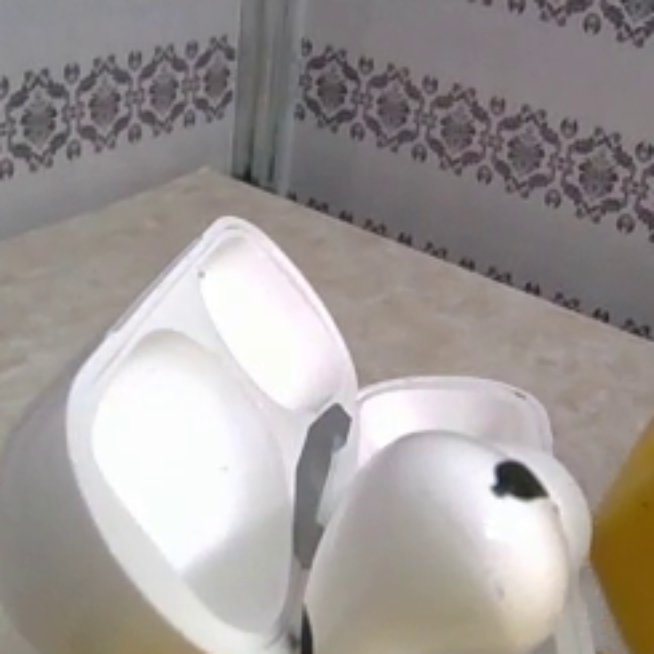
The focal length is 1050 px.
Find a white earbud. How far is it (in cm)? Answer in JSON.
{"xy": [444, 567], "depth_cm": 5.9}
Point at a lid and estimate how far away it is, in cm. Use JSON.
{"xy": [169, 484], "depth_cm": 6.5}
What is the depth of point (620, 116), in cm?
74.6
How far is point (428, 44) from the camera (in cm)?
80.6
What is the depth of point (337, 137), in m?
0.879
